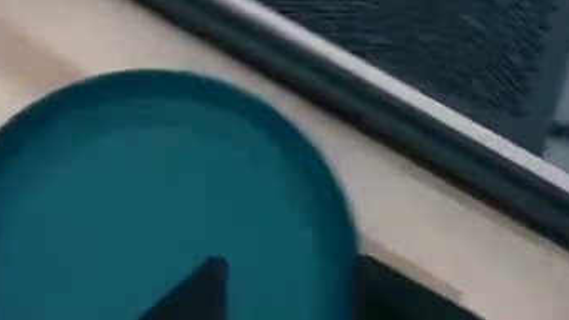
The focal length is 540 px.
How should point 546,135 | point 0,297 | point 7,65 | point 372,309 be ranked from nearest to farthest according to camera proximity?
1. point 372,309
2. point 0,297
3. point 7,65
4. point 546,135

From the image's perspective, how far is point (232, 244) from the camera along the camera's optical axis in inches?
10.71

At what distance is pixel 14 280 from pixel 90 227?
0.144ft

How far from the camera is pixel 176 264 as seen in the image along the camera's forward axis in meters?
0.264

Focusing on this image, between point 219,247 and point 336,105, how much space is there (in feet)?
0.355

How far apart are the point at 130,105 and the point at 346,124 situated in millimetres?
123

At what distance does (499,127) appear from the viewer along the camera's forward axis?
59.5 centimetres

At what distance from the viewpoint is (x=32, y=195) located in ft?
0.853

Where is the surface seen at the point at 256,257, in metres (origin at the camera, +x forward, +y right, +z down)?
(0.271, -0.015, 0.049)

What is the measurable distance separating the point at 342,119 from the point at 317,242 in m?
0.082

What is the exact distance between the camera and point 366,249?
0.962 ft

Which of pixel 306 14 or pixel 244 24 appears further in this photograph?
pixel 306 14

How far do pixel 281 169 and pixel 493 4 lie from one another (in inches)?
19.18

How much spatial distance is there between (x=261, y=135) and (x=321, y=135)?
44mm

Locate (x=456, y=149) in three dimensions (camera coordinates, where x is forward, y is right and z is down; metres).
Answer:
(0.306, 0.093, -0.006)

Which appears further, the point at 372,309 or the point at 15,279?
the point at 15,279

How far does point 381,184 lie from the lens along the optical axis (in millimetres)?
309

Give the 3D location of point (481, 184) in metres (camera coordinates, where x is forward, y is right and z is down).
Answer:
(0.307, 0.107, 0.014)

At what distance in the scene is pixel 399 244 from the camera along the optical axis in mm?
297

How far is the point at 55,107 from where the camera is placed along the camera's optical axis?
0.266 metres

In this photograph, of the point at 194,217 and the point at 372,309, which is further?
the point at 194,217

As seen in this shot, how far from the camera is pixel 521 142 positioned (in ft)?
1.942

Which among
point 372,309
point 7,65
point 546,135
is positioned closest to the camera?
point 372,309
